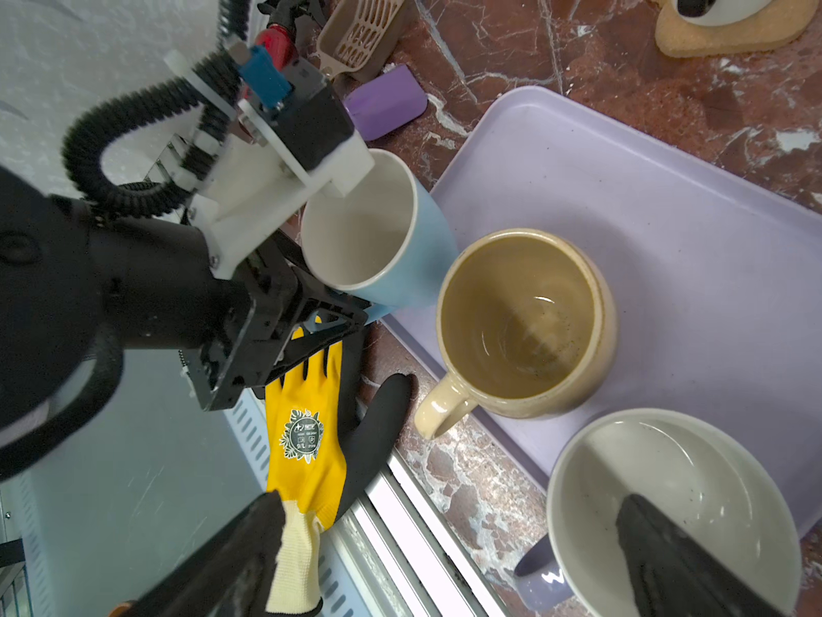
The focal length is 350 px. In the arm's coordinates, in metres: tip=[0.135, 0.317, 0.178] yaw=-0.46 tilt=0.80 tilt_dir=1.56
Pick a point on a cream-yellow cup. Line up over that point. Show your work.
Cream-yellow cup: pixel (528, 322)
Where the gripper would land: (539, 440)
Error right in the image ≈ -0.001 m
Error up in the image ≈ 0.076 m
Image right, in the arm's axes = (cos(yaw), sin(yaw)) = (cos(-0.46), sin(-0.46)) = (0.896, -0.444)
Image up, in the arm's axes = (-sin(yaw), cos(yaw)) = (0.444, 0.896)
Move = error right * image right + error up * image up = -0.001 * (0.896, -0.444) + 0.076 * (0.444, 0.896) = (0.033, 0.069) m
Goal = tip + move = (0.135, 0.317) + (0.033, 0.069) = (0.168, 0.386) m
Distance to move = sqrt(0.033^2 + 0.069^2) = 0.076 m
Lined up before moving (within 0.02 m)? 0.076 >= 0.02, so no
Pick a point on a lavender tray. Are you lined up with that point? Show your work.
Lavender tray: pixel (785, 326)
Where the gripper would land: (539, 440)
Error right in the image ≈ 0.145 m
Error up in the image ≈ 0.064 m
Image right, in the arm's axes = (cos(yaw), sin(yaw)) = (cos(-0.46), sin(-0.46)) = (0.896, -0.444)
Image up, in the arm's axes = (-sin(yaw), cos(yaw)) = (0.444, 0.896)
Move = error right * image right + error up * image up = 0.145 * (0.896, -0.444) + 0.064 * (0.444, 0.896) = (0.158, -0.007) m
Goal = tip + move = (0.135, 0.317) + (0.158, -0.007) = (0.293, 0.310) m
Distance to move = sqrt(0.158^2 + (-0.007)^2) = 0.158 m
Lined up (within 0.02 m)? 0.158 >= 0.02, so no
